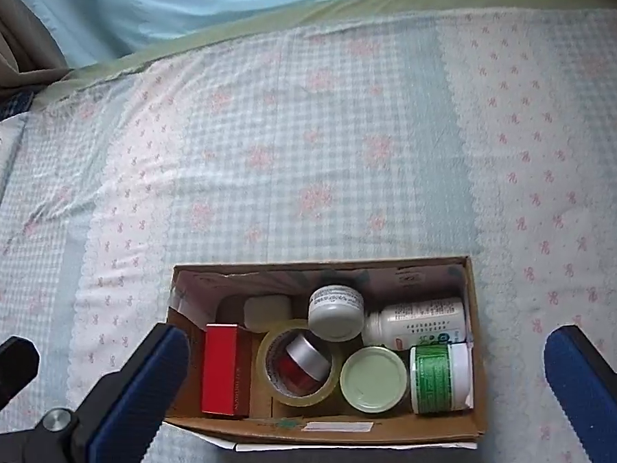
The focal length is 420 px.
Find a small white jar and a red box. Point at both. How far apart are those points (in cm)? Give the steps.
Small white jar: at (335, 308), depth ≈ 39.9 cm
Red box: at (225, 378), depth ≈ 42.4 cm
Gap across the image ≈ 15.6 cm
Depth gap = 42.4 - 39.9 = 2.5 cm
Total distance = √(gap across the image² + depth gap²) = √(15.6² + 2.5²) = 15.8 cm
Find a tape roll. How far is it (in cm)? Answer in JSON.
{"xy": [274, 385], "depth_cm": 41.5}
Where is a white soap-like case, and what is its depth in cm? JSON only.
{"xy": [268, 310], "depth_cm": 47.5}
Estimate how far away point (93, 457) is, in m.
0.061
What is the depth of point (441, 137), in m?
0.554
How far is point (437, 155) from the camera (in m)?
0.542
